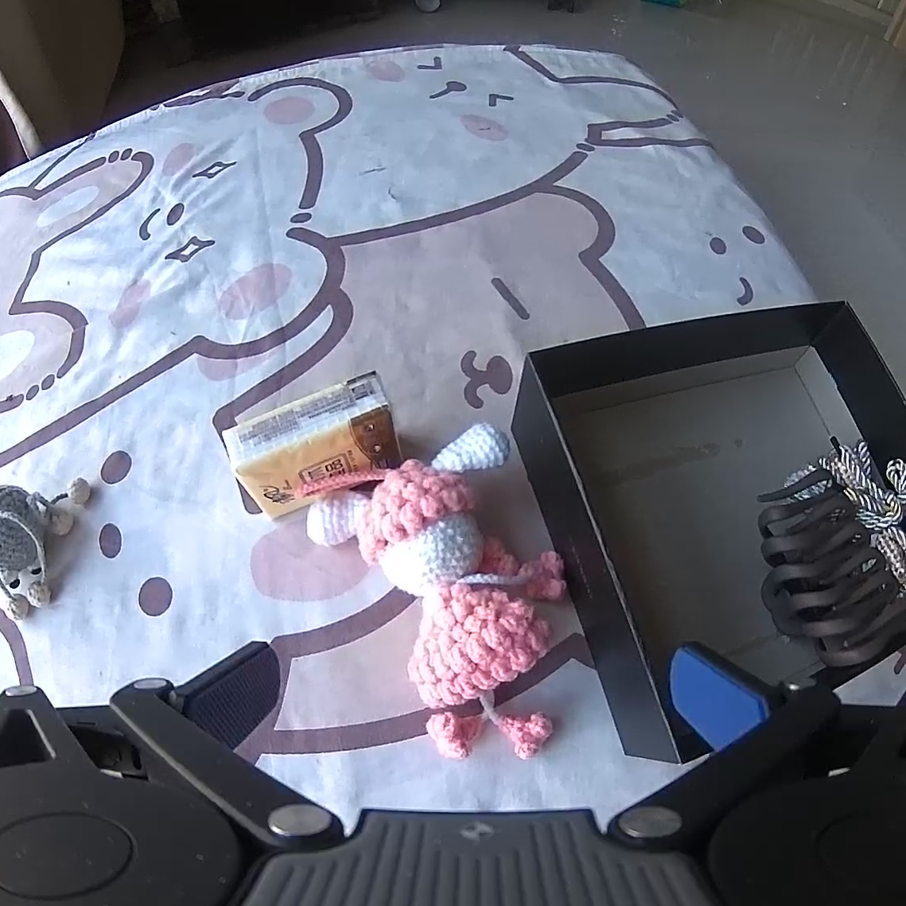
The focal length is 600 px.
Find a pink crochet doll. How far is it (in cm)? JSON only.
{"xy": [478, 634], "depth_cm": 22.6}
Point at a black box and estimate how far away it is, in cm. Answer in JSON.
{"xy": [651, 437], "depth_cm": 30.8}
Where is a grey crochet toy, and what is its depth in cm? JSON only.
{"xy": [5, 530], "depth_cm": 23.9}
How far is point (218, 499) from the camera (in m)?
0.290
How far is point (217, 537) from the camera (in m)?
0.283
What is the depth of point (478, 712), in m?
0.256
